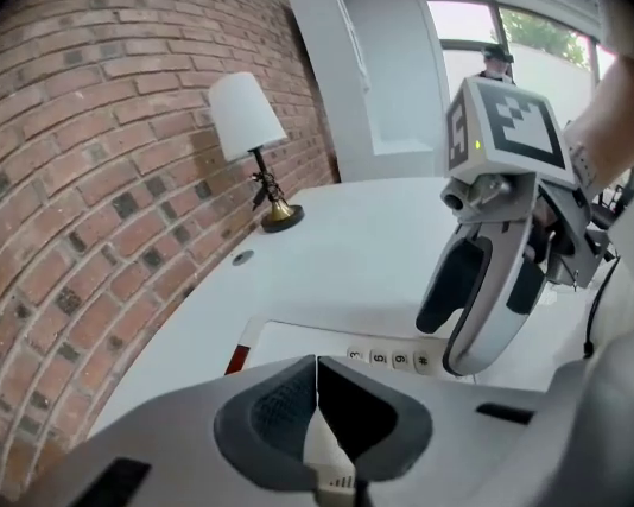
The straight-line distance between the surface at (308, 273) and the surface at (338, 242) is 4.0 in.
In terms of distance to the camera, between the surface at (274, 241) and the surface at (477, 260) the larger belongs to the surface at (274, 241).
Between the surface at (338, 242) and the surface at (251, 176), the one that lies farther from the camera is the surface at (251, 176).
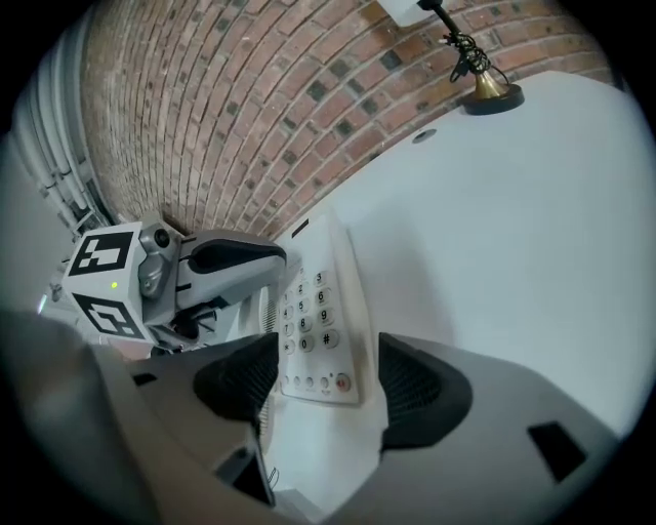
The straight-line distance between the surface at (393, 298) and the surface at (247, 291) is 5.4 in.
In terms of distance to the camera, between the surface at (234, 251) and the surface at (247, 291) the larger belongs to the surface at (234, 251).
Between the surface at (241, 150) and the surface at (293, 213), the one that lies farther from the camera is the surface at (293, 213).
